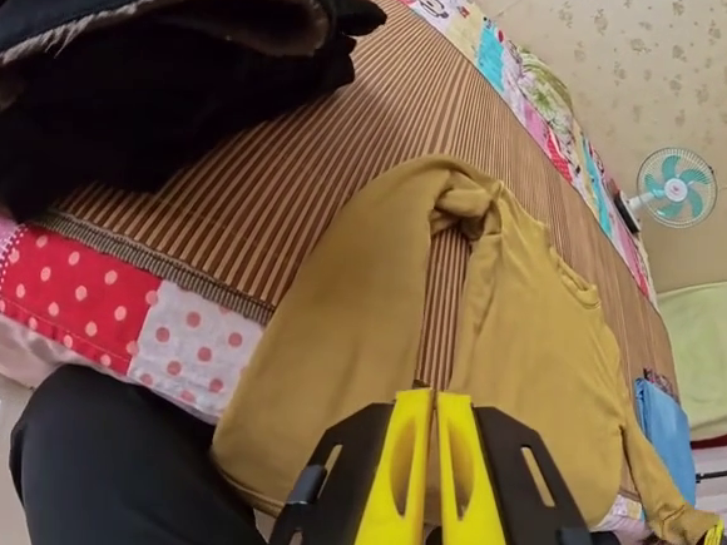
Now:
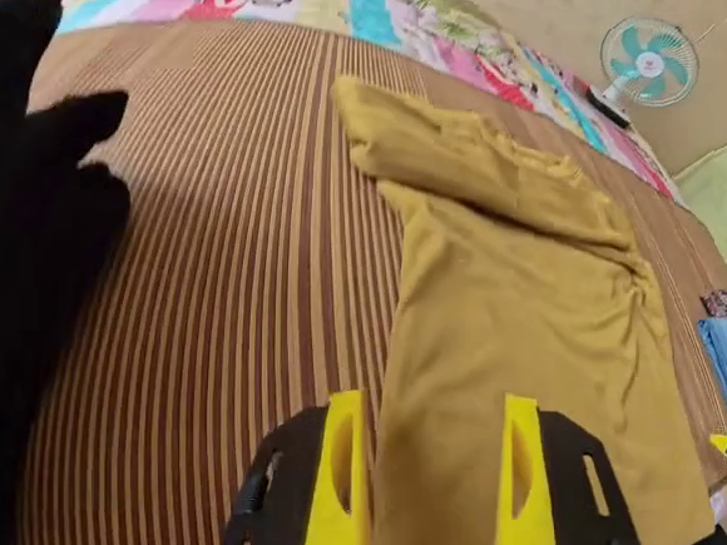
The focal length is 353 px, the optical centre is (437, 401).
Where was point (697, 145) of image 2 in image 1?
[688, 275]
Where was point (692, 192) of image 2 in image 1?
[669, 310]
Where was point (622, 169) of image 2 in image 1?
[617, 256]
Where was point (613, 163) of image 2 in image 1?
[612, 248]
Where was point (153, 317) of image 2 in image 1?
[344, 139]
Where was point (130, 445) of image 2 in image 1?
[312, 178]
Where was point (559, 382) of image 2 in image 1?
[534, 327]
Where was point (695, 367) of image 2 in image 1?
[624, 402]
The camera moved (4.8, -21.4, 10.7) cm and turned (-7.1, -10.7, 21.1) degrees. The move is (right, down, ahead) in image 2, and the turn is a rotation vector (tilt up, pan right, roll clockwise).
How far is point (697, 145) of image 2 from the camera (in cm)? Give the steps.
Match in image 1: (688, 275)
Lens distortion: too large to triangulate
Estimated depth ≈ 151.0 cm
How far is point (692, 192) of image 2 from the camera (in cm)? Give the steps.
Match in image 1: (669, 310)
Lens distortion: too large to triangulate
Estimated depth ≈ 171.3 cm
